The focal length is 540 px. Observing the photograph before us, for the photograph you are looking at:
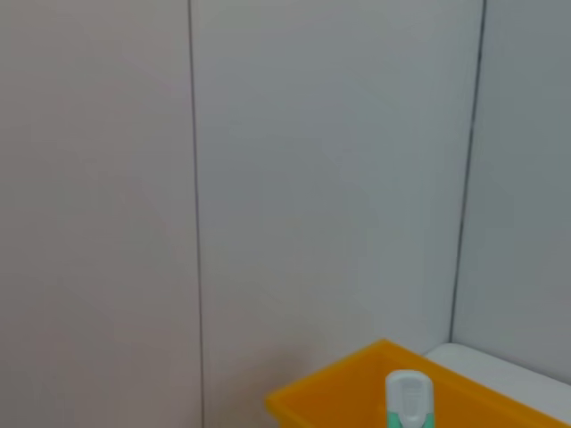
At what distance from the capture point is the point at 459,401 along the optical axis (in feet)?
1.385

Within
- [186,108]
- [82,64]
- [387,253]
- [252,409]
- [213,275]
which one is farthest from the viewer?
[387,253]

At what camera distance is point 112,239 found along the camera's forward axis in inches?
14.48

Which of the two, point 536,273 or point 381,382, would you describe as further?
point 536,273

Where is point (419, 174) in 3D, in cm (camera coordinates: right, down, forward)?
(15.4, -4.7, 60.1)

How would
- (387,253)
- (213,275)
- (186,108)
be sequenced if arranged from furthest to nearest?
(387,253)
(213,275)
(186,108)

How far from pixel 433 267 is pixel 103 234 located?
1.416ft

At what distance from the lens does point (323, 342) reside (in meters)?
0.555

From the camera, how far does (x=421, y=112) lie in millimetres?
577

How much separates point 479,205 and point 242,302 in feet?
1.152

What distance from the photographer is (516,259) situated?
2.135 feet

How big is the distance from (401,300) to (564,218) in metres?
0.199

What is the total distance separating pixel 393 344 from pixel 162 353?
0.632ft

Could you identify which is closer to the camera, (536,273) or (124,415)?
(124,415)

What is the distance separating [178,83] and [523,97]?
0.412 meters

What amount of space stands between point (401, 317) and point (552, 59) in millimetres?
327

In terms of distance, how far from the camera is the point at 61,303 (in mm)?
353

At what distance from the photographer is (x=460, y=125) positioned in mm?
634

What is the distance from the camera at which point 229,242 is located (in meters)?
0.440

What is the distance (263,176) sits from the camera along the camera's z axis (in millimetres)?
448

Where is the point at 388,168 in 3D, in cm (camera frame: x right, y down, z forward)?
(11.2, -5.0, 56.0)

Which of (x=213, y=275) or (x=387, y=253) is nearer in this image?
(x=213, y=275)

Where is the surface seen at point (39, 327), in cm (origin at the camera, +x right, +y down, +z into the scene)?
(-15.1, 7.0, 34.6)
